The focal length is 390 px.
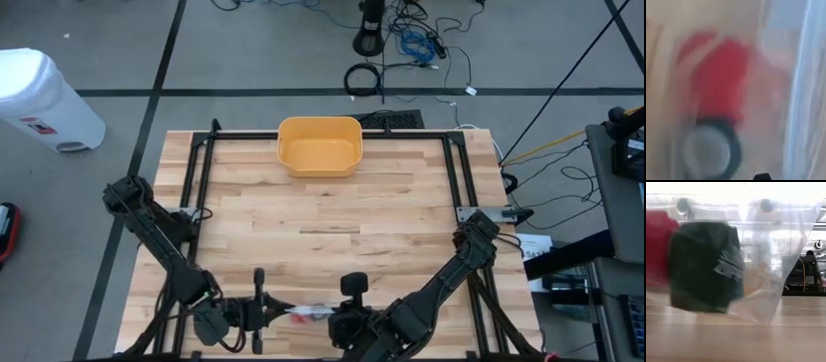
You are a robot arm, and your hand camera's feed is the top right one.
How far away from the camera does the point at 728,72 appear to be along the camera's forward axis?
12.66 inches

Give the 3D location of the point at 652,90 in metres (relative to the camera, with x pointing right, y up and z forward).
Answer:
(-0.066, -0.001, 0.313)

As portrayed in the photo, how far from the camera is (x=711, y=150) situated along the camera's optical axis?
30.6 cm

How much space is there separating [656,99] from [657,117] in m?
0.01

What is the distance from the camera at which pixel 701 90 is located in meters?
0.32

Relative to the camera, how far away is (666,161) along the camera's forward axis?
11.73 inches

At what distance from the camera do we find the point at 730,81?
12.53 inches

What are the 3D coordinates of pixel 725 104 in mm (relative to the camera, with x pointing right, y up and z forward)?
(-8, -12, 313)

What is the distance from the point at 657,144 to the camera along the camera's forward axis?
30.0 centimetres

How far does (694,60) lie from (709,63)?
0.046 feet

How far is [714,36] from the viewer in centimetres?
34.5

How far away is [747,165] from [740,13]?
0.14 meters

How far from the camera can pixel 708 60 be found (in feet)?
1.08

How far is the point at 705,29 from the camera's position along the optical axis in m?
0.35

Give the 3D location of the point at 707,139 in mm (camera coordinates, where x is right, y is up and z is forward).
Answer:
(-23, -40, 308)

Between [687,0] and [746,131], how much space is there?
0.13 meters
